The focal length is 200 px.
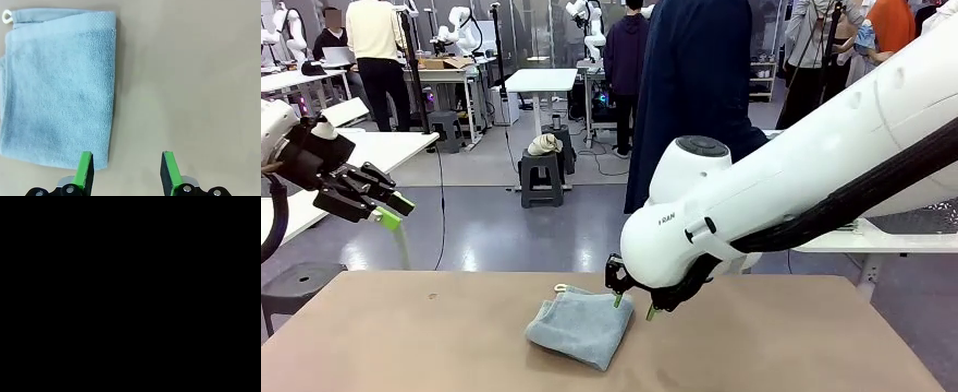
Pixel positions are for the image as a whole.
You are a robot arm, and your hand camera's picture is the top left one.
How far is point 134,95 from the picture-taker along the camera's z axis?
0.766 feet

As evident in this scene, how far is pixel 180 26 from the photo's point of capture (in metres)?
0.207

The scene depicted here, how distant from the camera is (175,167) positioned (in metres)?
0.117

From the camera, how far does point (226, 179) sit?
0.229 m

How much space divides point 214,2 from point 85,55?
0.165 metres

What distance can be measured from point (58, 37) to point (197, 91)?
0.183 m

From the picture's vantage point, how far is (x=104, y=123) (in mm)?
240

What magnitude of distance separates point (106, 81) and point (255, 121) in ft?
0.618

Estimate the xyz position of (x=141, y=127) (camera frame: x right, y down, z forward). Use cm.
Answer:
(1.4, 3.6, 23.9)

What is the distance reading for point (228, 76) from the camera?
207 millimetres

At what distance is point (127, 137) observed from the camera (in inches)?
9.67

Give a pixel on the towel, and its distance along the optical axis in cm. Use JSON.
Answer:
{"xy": [57, 85], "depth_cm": 24.6}

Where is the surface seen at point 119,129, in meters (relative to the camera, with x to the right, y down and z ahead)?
(-0.013, 0.039, 0.246)

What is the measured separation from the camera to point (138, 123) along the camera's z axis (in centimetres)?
23.9

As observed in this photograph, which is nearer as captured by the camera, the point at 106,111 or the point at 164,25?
the point at 164,25

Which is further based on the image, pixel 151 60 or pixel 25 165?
pixel 25 165

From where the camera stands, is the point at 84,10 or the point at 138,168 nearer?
the point at 84,10

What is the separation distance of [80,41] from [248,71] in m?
0.201
